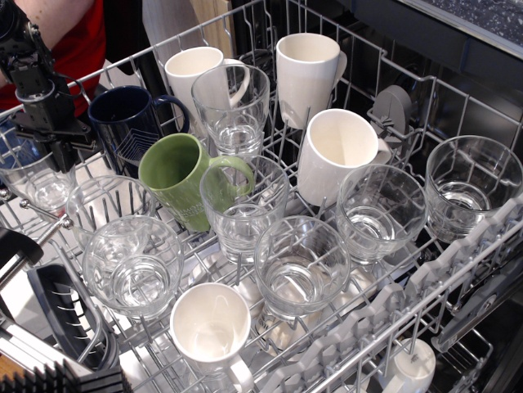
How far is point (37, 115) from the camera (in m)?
0.56
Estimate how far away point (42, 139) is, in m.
0.59
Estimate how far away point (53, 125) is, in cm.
56.8
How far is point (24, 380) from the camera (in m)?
0.22
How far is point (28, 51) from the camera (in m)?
0.48
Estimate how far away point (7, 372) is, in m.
0.27
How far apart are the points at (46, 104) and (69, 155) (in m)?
0.09
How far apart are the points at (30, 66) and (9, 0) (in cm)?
10.7
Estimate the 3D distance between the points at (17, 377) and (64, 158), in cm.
41.7
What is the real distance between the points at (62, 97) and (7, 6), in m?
0.15
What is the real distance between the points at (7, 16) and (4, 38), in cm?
1.8
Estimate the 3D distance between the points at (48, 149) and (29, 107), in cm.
6.5
